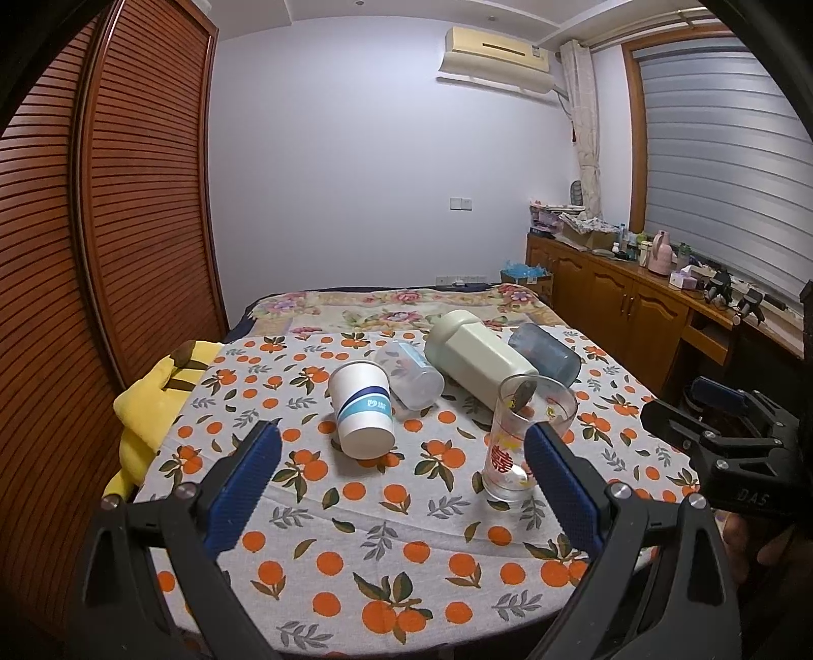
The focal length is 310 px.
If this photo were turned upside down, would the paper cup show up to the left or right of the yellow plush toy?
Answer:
Left
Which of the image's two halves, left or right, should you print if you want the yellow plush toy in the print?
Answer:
Left
